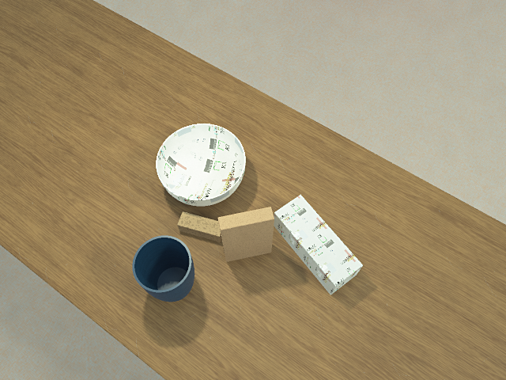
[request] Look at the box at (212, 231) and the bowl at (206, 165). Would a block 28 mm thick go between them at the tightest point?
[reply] No
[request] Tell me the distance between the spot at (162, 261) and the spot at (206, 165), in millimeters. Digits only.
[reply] 241
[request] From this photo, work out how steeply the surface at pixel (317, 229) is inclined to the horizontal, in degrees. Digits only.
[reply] 0
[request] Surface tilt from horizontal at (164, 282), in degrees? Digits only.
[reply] 0
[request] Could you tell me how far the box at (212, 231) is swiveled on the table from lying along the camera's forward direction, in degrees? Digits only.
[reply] 73
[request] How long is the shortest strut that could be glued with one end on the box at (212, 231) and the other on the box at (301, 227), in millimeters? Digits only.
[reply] 99
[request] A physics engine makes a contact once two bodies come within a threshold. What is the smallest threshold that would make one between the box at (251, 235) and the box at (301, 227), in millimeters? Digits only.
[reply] 29
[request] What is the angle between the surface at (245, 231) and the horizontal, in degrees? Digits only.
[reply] 90
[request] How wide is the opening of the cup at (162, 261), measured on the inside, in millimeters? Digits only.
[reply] 92
